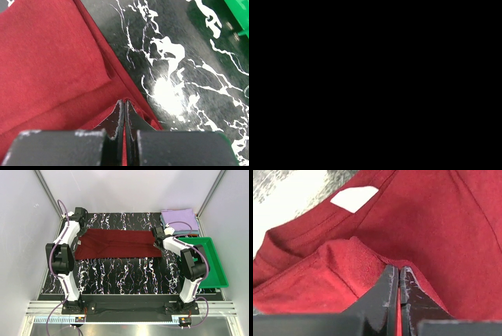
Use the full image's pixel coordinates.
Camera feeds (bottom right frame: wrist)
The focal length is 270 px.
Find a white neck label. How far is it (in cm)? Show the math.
Location: (355, 198)
Edge pixels: (347, 188), (363, 205)
Apparent size = sqrt((363 - 347)^2 + (205 - 188)^2) = 23 px
Real size: about 2.0 cm
Depth = focal length * real size / apparent size = 270 * 2.0 / 23 = 23.5 cm
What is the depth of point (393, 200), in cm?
24.8
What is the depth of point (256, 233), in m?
0.245
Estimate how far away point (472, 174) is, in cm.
25.0
